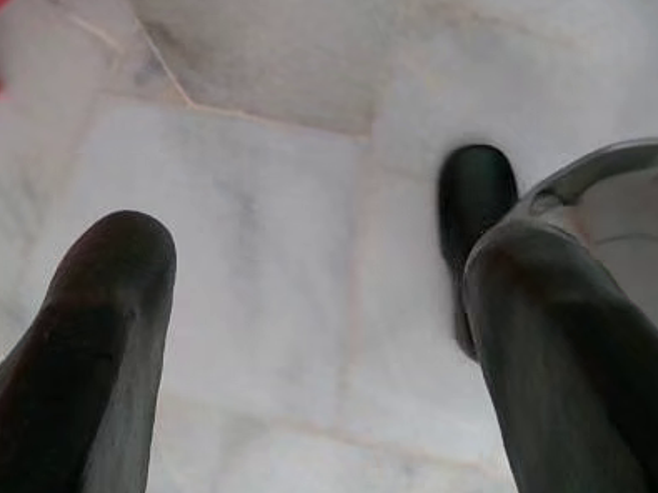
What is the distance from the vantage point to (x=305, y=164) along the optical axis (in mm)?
635

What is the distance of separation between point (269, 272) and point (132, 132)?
19.0 cm

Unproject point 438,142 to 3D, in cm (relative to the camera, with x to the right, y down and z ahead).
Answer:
(9.8, -9.4, 62.2)

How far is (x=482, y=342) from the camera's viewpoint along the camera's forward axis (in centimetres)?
10.3

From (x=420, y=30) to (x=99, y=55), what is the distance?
30.5 cm

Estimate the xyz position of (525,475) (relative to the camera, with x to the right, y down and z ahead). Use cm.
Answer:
(2.4, 2.9, 8.8)

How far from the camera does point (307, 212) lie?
641mm

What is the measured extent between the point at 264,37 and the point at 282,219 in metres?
0.170

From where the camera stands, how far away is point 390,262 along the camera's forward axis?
640mm

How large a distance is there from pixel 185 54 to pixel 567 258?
1.958ft

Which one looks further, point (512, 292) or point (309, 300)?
point (309, 300)

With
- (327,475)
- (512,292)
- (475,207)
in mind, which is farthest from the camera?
(327,475)

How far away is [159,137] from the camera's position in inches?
25.41

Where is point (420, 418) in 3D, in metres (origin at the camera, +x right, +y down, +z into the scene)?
(0.086, 0.164, 0.658)

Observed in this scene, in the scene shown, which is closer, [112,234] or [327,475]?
[112,234]

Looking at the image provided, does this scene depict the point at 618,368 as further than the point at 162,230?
No

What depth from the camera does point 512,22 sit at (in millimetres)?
604

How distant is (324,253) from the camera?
25.41 inches

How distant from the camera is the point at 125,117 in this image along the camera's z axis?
0.645m

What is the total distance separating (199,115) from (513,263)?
0.579m

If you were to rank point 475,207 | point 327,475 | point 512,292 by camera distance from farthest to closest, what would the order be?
point 327,475 → point 475,207 → point 512,292

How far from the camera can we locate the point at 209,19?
0.625 metres

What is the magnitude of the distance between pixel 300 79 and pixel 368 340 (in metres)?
0.254
